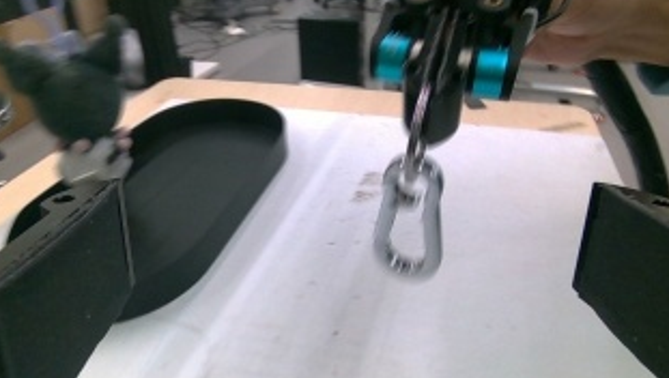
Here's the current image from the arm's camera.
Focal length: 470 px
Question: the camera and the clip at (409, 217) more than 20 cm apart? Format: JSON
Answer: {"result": true}

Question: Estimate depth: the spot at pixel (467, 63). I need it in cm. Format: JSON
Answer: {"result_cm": 15}

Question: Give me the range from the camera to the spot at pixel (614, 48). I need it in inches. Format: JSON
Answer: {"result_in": 9}

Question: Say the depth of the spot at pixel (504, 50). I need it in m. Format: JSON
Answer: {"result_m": 0.15}

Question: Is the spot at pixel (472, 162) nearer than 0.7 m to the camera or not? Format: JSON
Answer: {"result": true}

